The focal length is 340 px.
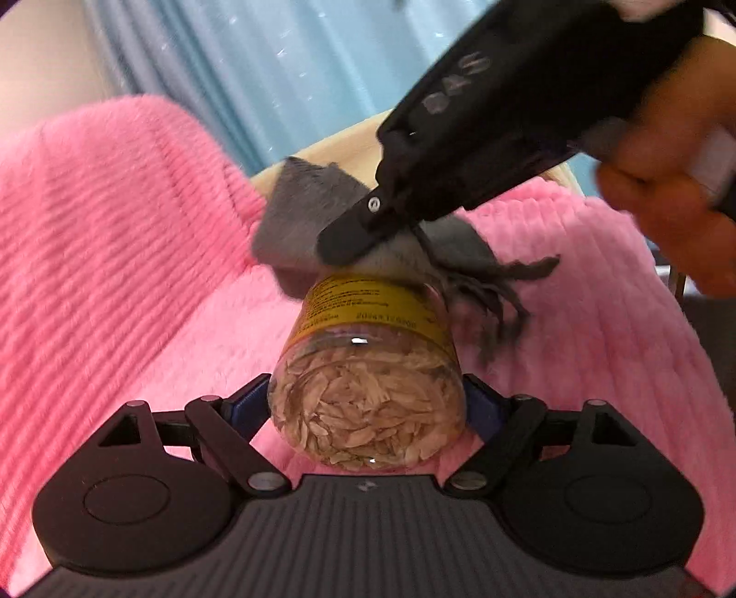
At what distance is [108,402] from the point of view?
0.309m

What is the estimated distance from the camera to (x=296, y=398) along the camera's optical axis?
0.403 feet

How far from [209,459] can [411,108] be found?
0.113 m

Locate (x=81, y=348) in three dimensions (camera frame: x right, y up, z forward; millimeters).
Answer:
(-346, -39, 301)

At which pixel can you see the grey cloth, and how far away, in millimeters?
(294, 220), 171 millimeters

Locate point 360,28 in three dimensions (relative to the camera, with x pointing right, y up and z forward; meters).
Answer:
(-0.047, 0.555, 0.541)

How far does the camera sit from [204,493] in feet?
0.185

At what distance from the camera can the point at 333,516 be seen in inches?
2.17

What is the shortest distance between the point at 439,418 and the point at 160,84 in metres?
0.878

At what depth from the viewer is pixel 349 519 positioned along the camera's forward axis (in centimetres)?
5.4

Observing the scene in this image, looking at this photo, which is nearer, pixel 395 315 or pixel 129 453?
pixel 129 453

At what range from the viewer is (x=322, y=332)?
0.121 metres

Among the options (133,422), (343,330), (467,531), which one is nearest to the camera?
(467,531)

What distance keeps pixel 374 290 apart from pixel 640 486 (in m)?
0.116

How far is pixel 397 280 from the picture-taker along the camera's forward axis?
157mm

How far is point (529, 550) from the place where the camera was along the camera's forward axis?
4.5 cm

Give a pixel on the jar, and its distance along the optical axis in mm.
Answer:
[368, 368], 118 mm

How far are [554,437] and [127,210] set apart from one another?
0.537 m
